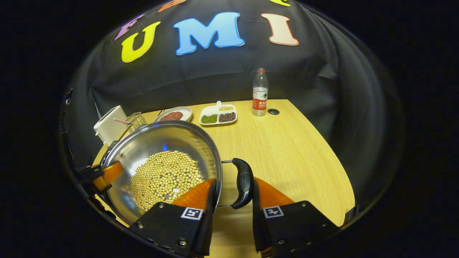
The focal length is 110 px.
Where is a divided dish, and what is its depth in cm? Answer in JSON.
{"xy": [218, 114], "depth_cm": 49.2}
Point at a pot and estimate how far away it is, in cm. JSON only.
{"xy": [157, 143], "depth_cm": 22.8}
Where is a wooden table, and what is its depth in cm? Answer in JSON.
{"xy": [294, 150], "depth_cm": 30.8}
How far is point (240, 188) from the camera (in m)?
0.107
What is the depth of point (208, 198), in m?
0.087
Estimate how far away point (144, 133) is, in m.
0.214
